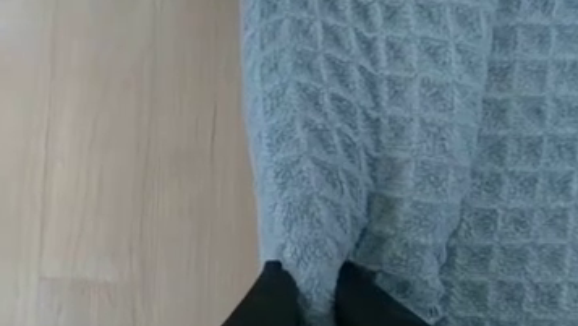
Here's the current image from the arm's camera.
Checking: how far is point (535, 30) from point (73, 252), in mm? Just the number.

142

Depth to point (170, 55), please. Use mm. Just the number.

156

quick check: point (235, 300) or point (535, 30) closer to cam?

point (535, 30)

